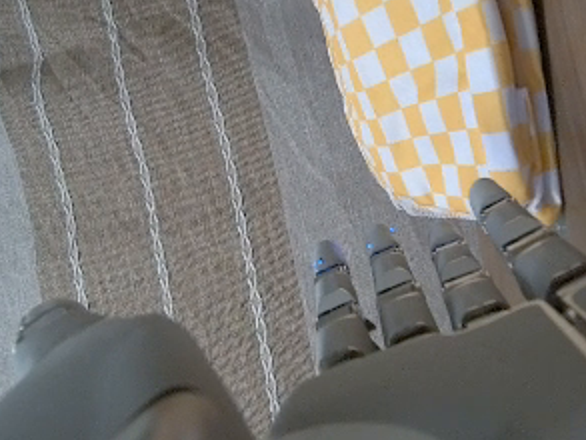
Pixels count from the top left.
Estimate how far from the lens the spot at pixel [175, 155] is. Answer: roughly 57.4cm
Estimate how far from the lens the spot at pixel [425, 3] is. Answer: roughly 23.6cm
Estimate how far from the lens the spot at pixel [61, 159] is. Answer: roughly 60.7cm
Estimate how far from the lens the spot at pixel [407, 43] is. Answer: roughly 26.2cm
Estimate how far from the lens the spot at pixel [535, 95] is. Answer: roughly 21.4cm
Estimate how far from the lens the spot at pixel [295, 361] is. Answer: roughly 52.1cm
